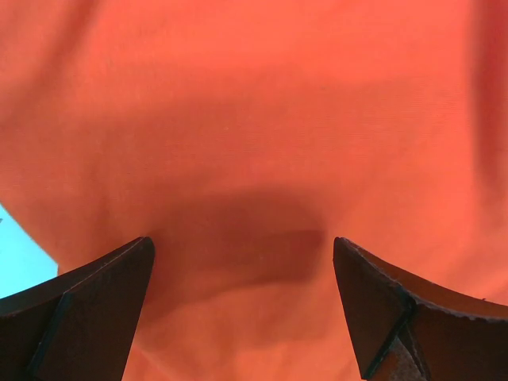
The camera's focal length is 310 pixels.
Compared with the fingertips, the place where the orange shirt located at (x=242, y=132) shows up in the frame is higher.
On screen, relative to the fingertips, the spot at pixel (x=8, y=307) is lower.
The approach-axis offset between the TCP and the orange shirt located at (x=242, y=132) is 4 centimetres.
